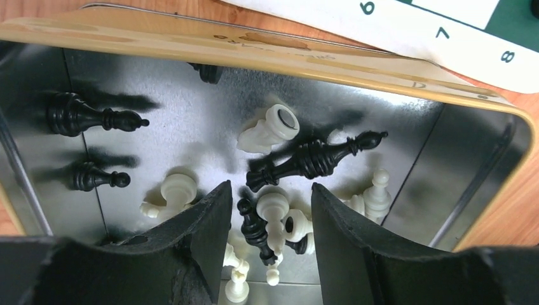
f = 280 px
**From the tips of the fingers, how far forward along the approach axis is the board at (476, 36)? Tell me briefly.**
The axial distance from the jaws to the board at (476, 36) is 4 cm.

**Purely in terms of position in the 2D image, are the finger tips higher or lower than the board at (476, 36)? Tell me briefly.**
The finger tips are lower in the 2D image.

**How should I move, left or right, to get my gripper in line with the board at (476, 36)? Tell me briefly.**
With respect to the fingers, the board at (476, 36) is located on the right.

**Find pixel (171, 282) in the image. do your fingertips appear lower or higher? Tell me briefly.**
In the image, the fingertips appear higher than pixel (171, 282).

